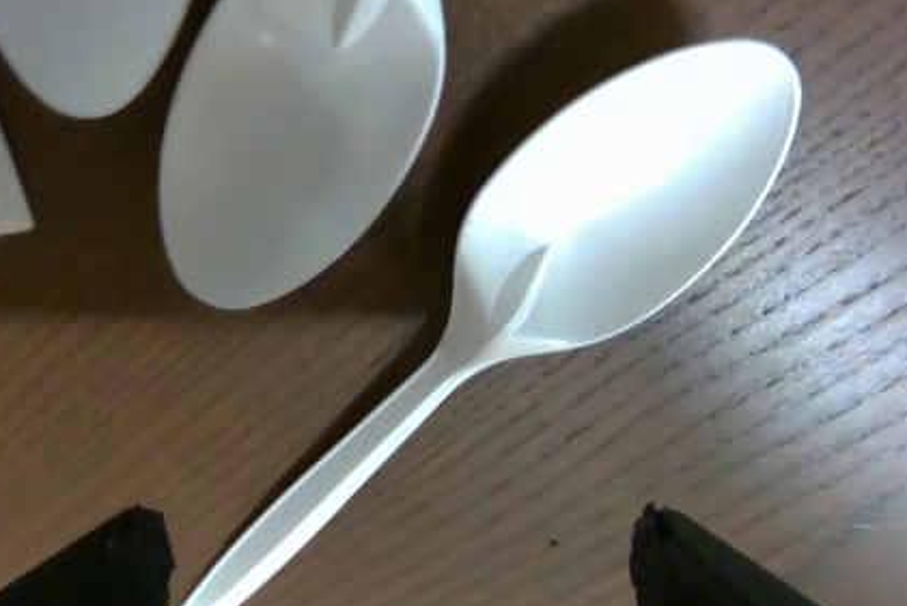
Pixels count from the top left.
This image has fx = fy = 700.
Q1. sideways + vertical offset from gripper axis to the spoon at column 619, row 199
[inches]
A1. right by 1.5 in / up by 1.5 in

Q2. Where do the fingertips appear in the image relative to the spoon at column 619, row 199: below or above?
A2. below

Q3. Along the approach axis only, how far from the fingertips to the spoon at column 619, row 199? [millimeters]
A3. around 37 mm

